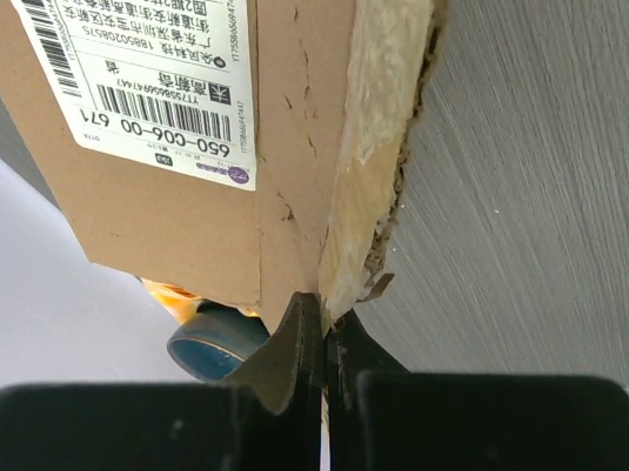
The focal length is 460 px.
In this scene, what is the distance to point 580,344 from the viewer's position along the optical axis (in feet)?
1.407

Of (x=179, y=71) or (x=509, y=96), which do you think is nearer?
(x=179, y=71)

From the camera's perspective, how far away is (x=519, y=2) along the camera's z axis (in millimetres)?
238

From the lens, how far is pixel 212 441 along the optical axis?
0.031 meters

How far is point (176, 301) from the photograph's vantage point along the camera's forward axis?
0.578 metres

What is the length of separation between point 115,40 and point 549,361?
0.482 m

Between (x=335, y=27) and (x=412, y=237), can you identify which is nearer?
(x=335, y=27)

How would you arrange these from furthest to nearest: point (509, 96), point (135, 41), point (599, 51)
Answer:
1. point (509, 96)
2. point (599, 51)
3. point (135, 41)

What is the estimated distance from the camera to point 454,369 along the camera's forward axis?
1.767ft

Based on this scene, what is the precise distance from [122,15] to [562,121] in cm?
25.0

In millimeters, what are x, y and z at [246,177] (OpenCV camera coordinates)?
(-24, -20, 164)

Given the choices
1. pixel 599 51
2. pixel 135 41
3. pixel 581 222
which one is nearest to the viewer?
pixel 135 41

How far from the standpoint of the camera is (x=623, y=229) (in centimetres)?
31.8

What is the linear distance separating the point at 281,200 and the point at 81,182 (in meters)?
0.096

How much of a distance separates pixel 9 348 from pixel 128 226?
0.435 metres

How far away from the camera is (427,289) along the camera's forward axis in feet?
1.453

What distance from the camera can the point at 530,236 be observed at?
0.352 metres

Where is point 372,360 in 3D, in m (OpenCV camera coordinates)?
(0.011, 0.024, 0.089)

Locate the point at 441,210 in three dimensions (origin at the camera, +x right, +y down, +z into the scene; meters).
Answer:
(0.101, -0.020, 0.364)

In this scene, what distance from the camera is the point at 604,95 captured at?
10.10 inches

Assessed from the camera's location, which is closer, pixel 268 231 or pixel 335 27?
pixel 335 27

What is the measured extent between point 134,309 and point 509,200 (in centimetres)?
53.4

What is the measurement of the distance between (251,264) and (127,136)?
0.068 meters
